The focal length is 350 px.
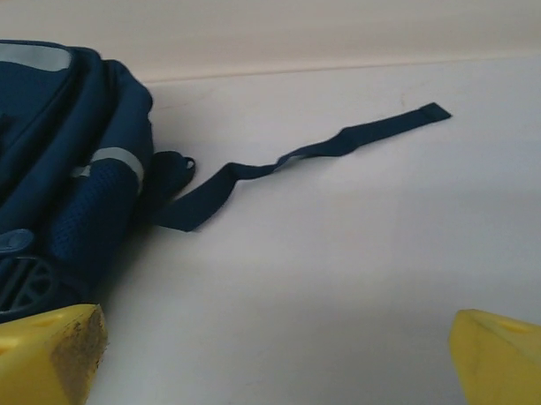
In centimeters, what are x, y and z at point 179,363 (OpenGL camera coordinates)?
(-4.9, -8.7, -18.6)

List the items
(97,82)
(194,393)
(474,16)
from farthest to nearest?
1. (474,16)
2. (97,82)
3. (194,393)

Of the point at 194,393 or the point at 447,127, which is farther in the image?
the point at 447,127

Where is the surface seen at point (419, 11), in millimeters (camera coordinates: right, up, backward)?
(159, 204, -364)

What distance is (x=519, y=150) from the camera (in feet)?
0.839

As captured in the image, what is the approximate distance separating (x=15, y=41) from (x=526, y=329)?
0.391 meters

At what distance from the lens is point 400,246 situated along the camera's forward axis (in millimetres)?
214

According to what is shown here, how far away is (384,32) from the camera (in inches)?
15.23

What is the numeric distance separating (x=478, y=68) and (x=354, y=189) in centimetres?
21.7

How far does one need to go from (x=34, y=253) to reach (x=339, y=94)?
29.6 centimetres

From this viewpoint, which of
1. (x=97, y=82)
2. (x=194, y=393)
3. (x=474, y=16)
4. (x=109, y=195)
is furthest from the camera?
(x=474, y=16)

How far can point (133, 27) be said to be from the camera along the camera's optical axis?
448 mm

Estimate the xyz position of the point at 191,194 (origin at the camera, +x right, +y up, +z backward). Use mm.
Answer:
(-57, 6, -251)

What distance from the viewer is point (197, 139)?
1.120ft

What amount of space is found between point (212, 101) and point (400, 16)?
0.739 ft

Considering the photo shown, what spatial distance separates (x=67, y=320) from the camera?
0.081 meters

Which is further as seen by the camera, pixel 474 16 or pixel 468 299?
pixel 474 16

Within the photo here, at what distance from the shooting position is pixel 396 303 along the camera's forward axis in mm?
189

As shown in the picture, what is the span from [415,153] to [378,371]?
173 mm

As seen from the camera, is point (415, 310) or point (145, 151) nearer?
point (415, 310)

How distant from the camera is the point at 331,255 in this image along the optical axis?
219 mm

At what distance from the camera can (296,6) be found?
0.388 meters
